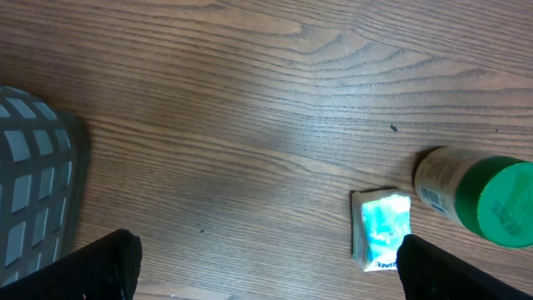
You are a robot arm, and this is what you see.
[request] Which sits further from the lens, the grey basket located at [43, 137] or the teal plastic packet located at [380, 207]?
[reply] Looks like the teal plastic packet.
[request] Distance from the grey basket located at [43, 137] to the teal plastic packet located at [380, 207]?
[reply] Estimated: 27 cm.
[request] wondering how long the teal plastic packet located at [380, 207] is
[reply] Around 7 cm long.
